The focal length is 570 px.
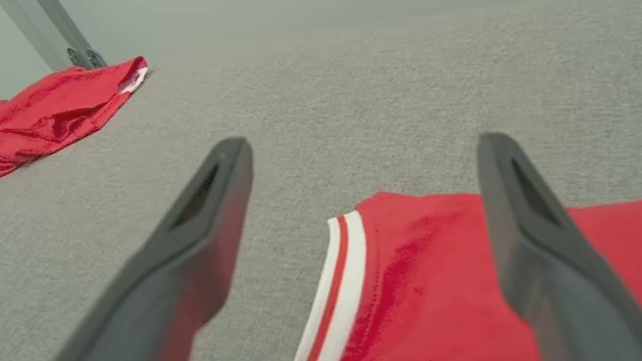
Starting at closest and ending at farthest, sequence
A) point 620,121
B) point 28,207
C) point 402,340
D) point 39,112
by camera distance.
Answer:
point 402,340, point 620,121, point 28,207, point 39,112

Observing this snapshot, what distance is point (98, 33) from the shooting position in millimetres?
1169

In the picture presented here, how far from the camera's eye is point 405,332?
0.201 metres

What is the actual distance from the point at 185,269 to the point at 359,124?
0.934 ft

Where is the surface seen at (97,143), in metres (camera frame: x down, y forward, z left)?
(-0.034, 0.505, 0.197)

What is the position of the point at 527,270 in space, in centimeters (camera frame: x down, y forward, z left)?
(1.3, 8.3, -3.0)

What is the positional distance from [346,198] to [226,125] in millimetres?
153

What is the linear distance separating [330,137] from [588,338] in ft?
0.984

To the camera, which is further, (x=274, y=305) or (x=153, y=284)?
(x=274, y=305)

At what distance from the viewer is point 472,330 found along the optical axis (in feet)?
0.619

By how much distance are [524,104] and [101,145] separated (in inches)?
13.98

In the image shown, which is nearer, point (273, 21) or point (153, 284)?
point (153, 284)

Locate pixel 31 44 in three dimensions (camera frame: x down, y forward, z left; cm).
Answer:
(-26.5, 109.0, 56.1)

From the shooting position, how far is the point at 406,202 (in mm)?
262

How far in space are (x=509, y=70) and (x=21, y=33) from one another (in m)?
1.028

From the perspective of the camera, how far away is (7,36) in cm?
104.9

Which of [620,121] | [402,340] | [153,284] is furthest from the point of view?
[620,121]

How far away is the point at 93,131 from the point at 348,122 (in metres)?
0.280

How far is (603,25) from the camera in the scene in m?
0.349

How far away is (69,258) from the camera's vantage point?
0.387m

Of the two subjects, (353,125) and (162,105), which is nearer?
(353,125)

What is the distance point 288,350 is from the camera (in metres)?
0.263

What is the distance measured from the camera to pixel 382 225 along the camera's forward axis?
244 mm
